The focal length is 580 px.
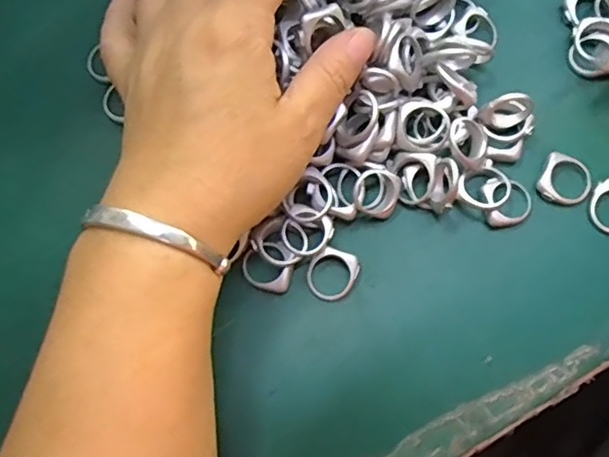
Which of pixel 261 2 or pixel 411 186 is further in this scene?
pixel 411 186

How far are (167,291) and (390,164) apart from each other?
0.376 ft

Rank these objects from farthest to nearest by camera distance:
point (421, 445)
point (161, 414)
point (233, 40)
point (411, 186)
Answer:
point (411, 186) → point (421, 445) → point (233, 40) → point (161, 414)

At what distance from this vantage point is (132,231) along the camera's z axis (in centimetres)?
18.3

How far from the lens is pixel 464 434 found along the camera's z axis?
0.736 feet

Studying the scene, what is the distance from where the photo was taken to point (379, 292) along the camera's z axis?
24.0 cm

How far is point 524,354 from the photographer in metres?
0.230

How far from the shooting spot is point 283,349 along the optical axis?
234 millimetres

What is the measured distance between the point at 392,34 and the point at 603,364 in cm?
16.1

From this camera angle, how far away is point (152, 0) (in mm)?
229

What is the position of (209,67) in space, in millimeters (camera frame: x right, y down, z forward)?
(-32, -54, 197)

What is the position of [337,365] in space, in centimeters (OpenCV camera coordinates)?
(1.4, 5.6, 23.5)

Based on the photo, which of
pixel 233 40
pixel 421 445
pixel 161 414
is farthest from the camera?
pixel 421 445

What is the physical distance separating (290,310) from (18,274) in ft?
0.412

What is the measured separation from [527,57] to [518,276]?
4.12 inches

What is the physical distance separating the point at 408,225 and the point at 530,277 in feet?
0.183

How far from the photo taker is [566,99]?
0.256 meters

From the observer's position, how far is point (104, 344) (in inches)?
6.74

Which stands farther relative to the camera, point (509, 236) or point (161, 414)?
point (509, 236)

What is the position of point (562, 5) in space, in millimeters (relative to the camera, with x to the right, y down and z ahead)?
(123, -107, 269)

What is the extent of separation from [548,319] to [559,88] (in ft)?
0.350

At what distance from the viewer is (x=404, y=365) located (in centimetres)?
23.5

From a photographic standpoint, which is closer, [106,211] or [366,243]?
[106,211]
